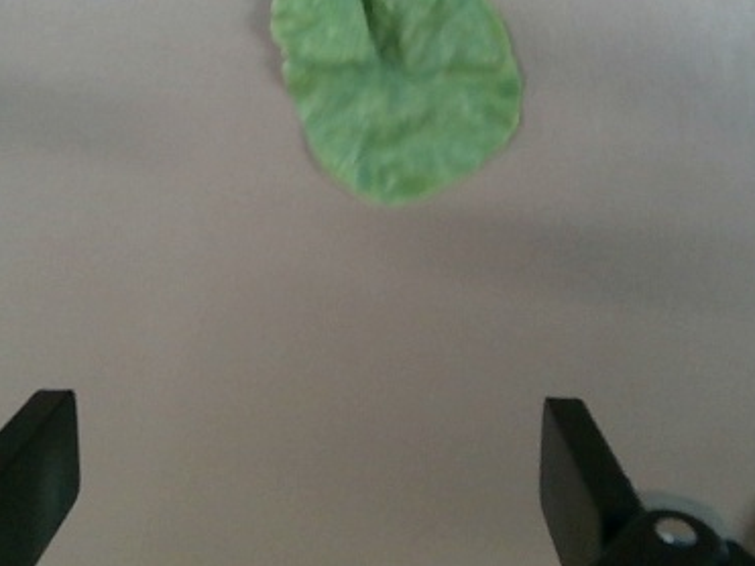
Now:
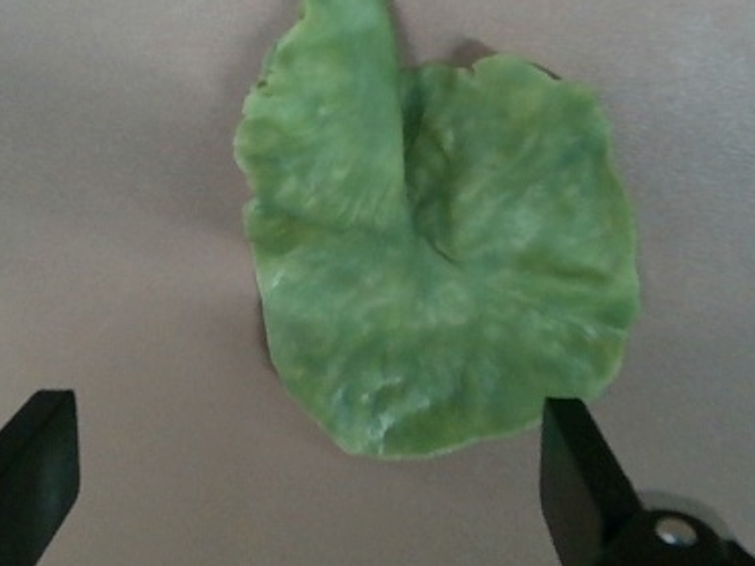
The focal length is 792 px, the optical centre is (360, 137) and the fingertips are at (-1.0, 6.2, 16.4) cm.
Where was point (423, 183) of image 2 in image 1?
[381, 36]
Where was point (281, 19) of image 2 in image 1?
out of view
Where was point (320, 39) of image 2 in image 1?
out of view
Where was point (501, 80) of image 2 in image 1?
out of view
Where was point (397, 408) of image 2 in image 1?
[395, 172]
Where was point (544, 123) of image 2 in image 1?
out of view
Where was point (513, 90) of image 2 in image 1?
out of view
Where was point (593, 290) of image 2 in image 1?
[492, 77]
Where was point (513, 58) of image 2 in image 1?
out of view
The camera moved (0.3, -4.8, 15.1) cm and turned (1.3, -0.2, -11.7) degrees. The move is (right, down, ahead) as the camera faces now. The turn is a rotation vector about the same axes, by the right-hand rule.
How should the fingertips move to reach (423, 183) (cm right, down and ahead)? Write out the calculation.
Same point in image 1: (381, 36)
Lens distortion: small
Without the rotation = (381, 36) rotated by (-1.3, 0.2, 11.7) degrees = (402, 61)
Shift in y = 61 - 183 = -122 px
Pixels from centre = 61 - 137 = -76 px
Depth = (focal length × move down - pixels from centre × move ahead) / shift = (792 × (-4.8) - (-76) × 15.1) / (-122) = (-3801.6 - (-1147.6)) / (-122) = -2654 / (-122) = 21.8 cm
Right of the camera = (x - centre x) × depth / focal length = (423 - 360) × 21.8 / 792 = 1.7 cm
Down from the camera = (y - centre y) × depth / focal length = (183 - 137) × 21.8 / 792 = 1.3 cm
From the fingertips = (right, down, depth) - fingertips = (1.7, 1.3, 21.8) - (-1.0, 6.2, 16.4) = (2.7, -4.9, 5.4) cm
If I closed now, would that point be between the fingertips? no
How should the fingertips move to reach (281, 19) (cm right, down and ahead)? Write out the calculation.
Same point in image 1: out of view, so can't triangulate
Depth ≈ 20.6 cm
Right of the camera = (x - centre x) × depth / focal length = (281 - 360) × 20.6 / 792 = -2.1 cm
Down from the camera = (y - centre y) × depth / focal length = (19 - 137) × 20.6 / 792 = -3.1 cm
From the fingertips = (right, down, depth) - fingertips = (-2.1, -3.1, 20.6) - (-1.0, 6.2, 16.4) = (-1.1, -9.3, 4.2) cm
If I closed now, would that point be between the fingertips? no
